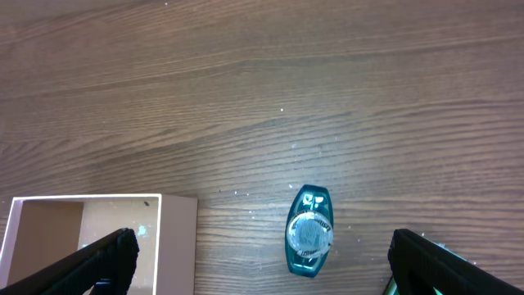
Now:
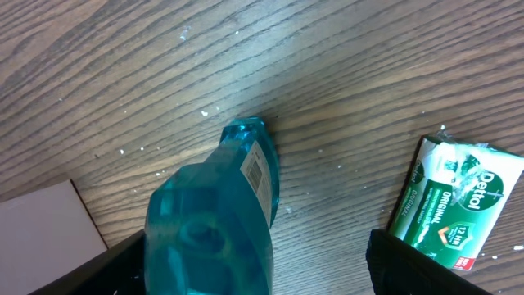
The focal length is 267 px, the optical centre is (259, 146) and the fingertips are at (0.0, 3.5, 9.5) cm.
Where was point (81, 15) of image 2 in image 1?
[248, 123]
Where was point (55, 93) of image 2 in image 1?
[216, 151]
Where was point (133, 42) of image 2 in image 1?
[267, 141]
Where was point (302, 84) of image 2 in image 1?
[347, 187]
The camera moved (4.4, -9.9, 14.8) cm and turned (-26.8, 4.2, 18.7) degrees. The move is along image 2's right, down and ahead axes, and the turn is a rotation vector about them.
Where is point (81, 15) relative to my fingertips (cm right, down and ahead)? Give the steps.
In image 1: (248, 123)
Lens distortion: small
Without the rotation = (248, 123) rotated by (26.8, -4.2, -18.7) degrees = (194, -8)
Shift in x = 194 - 81 = 113 px
Pixels from centre = 194 - 259 = -65 px
Depth = (focal length · move right - pixels from centre · move ahead) / shift = (267 · 4.4 - (-65) · 14.8) / 113 = (1174.8 - (-962)) / 113 = 2136.8 / 113 = 18.9 cm
Right of the camera ≈ -12.8 cm
Down from the camera ≈ -9.4 cm
Offset = (right, down, depth) - fingertips = (-12.8, -9.4, 18.9) - (0.0, 3.5, 9.5) = (-12.8, -12.9, 9.4) cm
Between the fingers? no
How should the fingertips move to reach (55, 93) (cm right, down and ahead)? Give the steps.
In image 1: (216, 151)
Lens distortion: small
Without the rotation = (216, 151) rotated by (26.8, -4.2, -18.7) degrees = (173, 38)
Shift in x = 173 - 55 = 118 px
Pixels from centre = 173 - 259 = -86 px
Depth = (focal length · move right - pixels from centre · move ahead) / shift = (267 · 4.4 - (-86) · 14.8) / 118 = (1174.8 - (-1272.8)) / 118 = 2447.6 / 118 = 20.7 cm
Right of the camera ≈ -16.1 cm
Down from the camera ≈ -4.2 cm
Offset = (right, down, depth) - fingertips = (-16.1, -4.2, 20.7) - (0.0, 3.5, 9.5) = (-16.1, -7.7, 11.2) cm
Between the fingers? no
